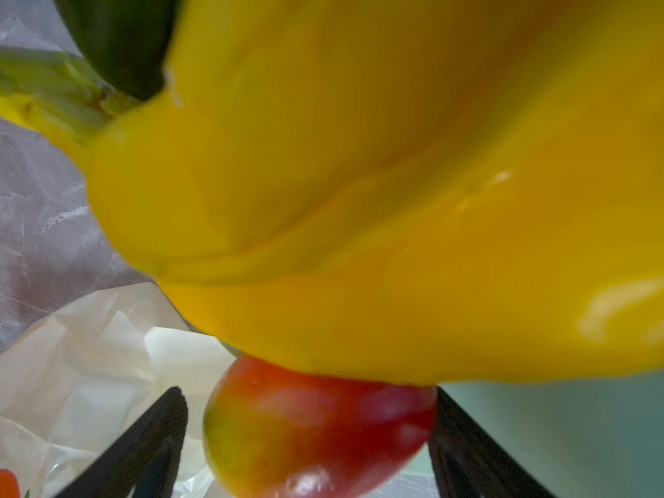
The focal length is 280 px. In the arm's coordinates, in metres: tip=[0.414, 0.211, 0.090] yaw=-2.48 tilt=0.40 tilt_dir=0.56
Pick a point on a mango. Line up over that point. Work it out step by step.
Mango: at (316, 435)
Going straight down, the gripper lands at: (311, 403)
Offset right in the image ~ 0.009 m
Offset up in the image ~ 0.013 m (as if seen from straight overhead; perspective puts the point's pixel below the landing spot)
Image right, in the arm's axes = (cos(yaw), sin(yaw)) = (cos(-2.48), sin(-2.48)) = (-0.789, -0.614)
Image up, in the arm's axes = (-sin(yaw), cos(yaw)) = (0.614, -0.789)
Move = offset right * image right + offset up * image up = 0.009 * (-0.789, -0.614) + 0.013 * (0.614, -0.789) = (0.001, -0.016) m
Target = tip + move = (0.414, 0.211) + (0.001, -0.016) = (0.415, 0.195) m
Distance to move = sqrt(0.001**2 + (-0.016)**2) = 0.016 m
Already lined up (within 0.02 m)? 0.016 < 0.02, so yes
